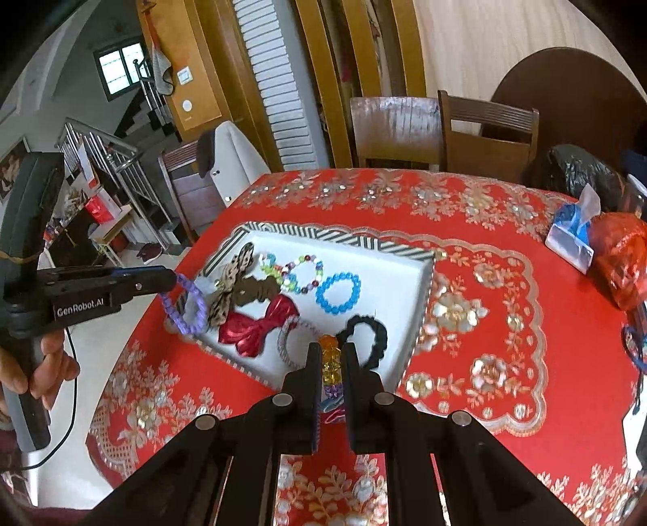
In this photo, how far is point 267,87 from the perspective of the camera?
0.807 m

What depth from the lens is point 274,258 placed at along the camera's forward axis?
1.290ft

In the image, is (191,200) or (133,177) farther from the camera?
(133,177)

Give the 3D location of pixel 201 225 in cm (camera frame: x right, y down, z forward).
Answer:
(-56.8, -28.2, 101.4)

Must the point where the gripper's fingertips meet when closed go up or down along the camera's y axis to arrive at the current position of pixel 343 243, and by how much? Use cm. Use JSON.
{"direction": "up", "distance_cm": 10.1}

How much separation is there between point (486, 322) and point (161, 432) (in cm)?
44.5

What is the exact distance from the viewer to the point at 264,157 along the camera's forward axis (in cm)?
106.5

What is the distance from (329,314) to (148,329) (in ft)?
1.083

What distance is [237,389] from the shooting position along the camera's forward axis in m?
0.269

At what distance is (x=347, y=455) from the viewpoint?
20.4 cm

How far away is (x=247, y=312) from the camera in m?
0.340

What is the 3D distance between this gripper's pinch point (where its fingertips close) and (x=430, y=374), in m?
0.167

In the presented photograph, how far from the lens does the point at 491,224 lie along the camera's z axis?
0.366 metres

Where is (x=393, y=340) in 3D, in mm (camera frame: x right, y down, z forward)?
(77, 60, 272)

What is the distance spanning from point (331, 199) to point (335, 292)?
24.8 cm

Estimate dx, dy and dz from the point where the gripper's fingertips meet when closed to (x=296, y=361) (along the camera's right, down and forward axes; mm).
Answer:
(-36, 49, 150)

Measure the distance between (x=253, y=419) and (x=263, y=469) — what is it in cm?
2.0

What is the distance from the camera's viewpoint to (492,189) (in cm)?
43.4

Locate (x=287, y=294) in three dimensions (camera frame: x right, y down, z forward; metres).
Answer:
(-0.054, 0.010, 0.346)

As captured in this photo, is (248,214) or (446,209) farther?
(248,214)

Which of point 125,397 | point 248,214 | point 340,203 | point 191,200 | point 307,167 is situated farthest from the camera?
point 307,167

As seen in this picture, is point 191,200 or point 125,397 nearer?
point 125,397

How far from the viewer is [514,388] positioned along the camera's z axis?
0.201 meters

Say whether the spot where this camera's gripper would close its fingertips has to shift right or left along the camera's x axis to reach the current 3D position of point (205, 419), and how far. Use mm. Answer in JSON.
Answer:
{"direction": "left", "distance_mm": 40}

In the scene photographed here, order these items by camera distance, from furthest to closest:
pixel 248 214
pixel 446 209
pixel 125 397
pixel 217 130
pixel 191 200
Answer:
pixel 191 200
pixel 217 130
pixel 248 214
pixel 446 209
pixel 125 397

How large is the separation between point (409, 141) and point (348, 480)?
3.277 feet

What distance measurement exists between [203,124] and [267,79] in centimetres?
38.4
